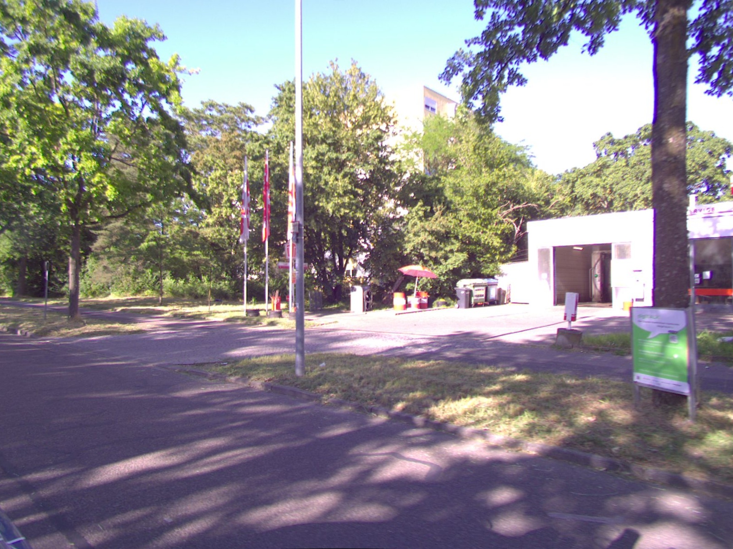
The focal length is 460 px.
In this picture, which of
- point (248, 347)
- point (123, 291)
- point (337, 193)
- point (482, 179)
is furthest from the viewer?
point (123, 291)

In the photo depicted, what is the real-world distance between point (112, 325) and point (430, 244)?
15995mm

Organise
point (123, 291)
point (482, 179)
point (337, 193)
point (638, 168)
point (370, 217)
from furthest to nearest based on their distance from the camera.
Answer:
point (123, 291)
point (638, 168)
point (482, 179)
point (370, 217)
point (337, 193)

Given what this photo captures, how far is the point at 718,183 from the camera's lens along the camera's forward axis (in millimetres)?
38346

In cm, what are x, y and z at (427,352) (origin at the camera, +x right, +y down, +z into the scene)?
(143, 177, 1086)

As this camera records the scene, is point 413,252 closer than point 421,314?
No

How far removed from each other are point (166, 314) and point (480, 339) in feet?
68.4

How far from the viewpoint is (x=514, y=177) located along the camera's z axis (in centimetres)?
2659

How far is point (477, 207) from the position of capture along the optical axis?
27.2 meters

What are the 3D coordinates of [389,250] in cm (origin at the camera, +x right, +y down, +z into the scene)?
(127, -135, 2580)

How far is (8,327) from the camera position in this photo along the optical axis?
18158 millimetres

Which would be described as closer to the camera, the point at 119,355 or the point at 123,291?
the point at 119,355

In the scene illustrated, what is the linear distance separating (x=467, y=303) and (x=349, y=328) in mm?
8931

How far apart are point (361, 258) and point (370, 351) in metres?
15.0

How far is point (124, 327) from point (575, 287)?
2467 cm

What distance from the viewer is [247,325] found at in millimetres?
18185

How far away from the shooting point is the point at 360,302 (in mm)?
22135

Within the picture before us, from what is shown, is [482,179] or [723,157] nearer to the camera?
[482,179]

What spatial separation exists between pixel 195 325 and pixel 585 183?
121 ft

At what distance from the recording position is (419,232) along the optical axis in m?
25.2

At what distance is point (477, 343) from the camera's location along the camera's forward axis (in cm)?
1195

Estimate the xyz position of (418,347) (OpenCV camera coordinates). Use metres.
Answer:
(1.27, 1.76, 11.33)

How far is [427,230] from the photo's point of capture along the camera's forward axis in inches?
955
